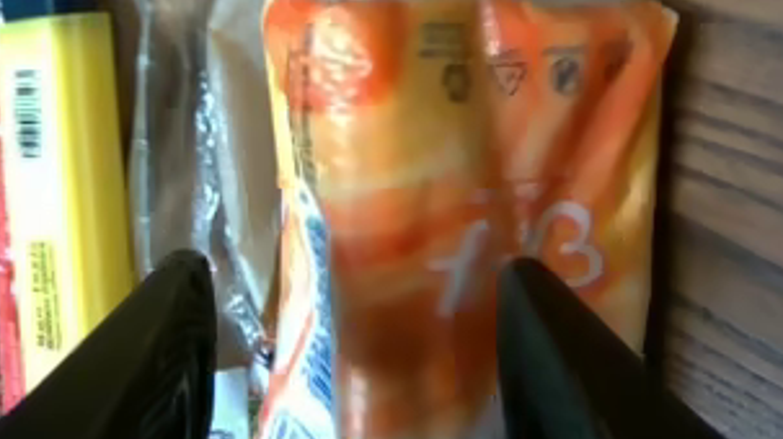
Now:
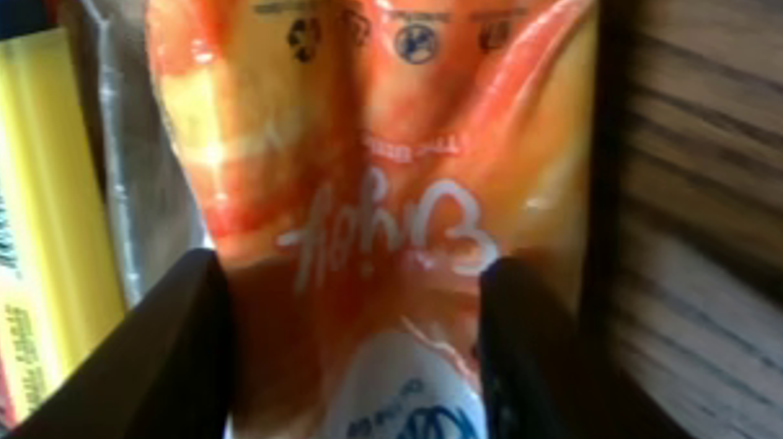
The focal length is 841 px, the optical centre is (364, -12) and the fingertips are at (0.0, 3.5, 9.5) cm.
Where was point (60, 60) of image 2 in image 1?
[104, 38]
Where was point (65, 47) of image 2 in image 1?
[108, 29]
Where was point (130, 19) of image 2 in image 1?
[169, 9]
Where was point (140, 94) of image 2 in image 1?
[169, 70]
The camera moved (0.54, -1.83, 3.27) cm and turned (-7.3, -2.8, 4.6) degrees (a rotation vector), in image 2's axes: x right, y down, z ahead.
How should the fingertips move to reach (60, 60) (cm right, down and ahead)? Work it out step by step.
In image 1: (104, 38)
Lens distortion: small
Corrected for the turn = (104, 38) rotated by (7.3, 2.8, -4.6) degrees = (149, -50)
Shift in y = -50 − 60 = -110 px
Pixels from centre = -50 − (-12) = -38 px
Depth = (focal length × move down − pixels from centre × move ahead) ÷ shift = (841 × (-1.83) − (-38) × 3.27) ÷ (-110) = (-1539.03 − (-124.26)) ÷ (-110) = -1414.77 ÷ (-110) = 12.9 cm
Right of the camera = (x − centre x) × depth ÷ focal length = (60 − 364) × 12.9 ÷ 841 = -4.7 cm
Down from the camera = (y − centre y) × depth ÷ focal length = (60 − (-12)) × 12.9 ÷ 841 = 1.1 cm
From the fingertips = (right, down, depth) − fingertips = (-4.7, 1.1, 12.9) − (0.0, 3.5, 9.5) = (-4.7, -2.4, 3.4) cm
Would closing now pinch that exact spot? no
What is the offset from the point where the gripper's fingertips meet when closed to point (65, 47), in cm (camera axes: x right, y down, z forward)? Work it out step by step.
In image 1: (108, 29)
Lens distortion: small
Corrected for the turn = (108, 29) rotated by (7.3, 2.8, -4.6) degrees = (152, -60)
Shift in y = -60 − 47 = -107 px
Pixels from centre = -60 − (-12) = -48 px
Depth = (focal length × move down − pixels from centre × move ahead) ÷ shift = (841 × (-1.83) − (-48) × 3.27) ÷ (-107) = (-1539.03 − (-156.96)) ÷ (-107) = -1382.07 ÷ (-107) = 12.9 cm
Right of the camera = (x − centre x) × depth ÷ focal length = (65 − 364) × 12.9 ÷ 841 = -4.6 cm
Down from the camera = (y − centre y) × depth ÷ focal length = (47 − (-12)) × 12.9 ÷ 841 = 0.9 cm
From the fingertips = (right, down, depth) − fingertips = (-4.6, 0.9, 12.9) − (0.0, 3.5, 9.5) = (-4.6, -2.6, 3.4) cm
Would closing now pinch that exact spot? no
